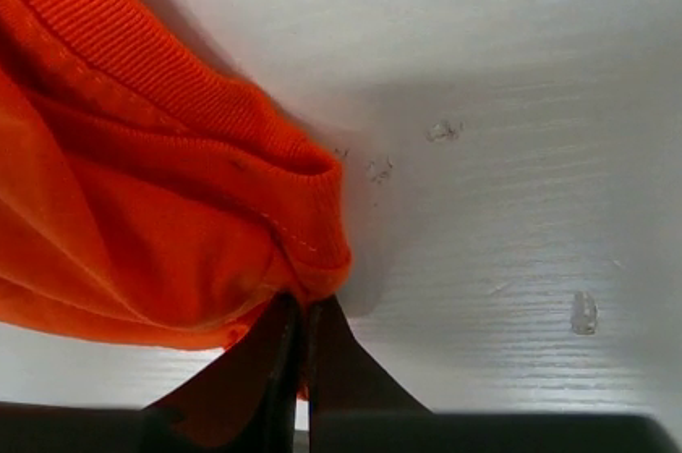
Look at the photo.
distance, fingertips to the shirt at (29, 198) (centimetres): 6
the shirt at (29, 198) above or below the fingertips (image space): above
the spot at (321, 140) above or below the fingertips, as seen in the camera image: above
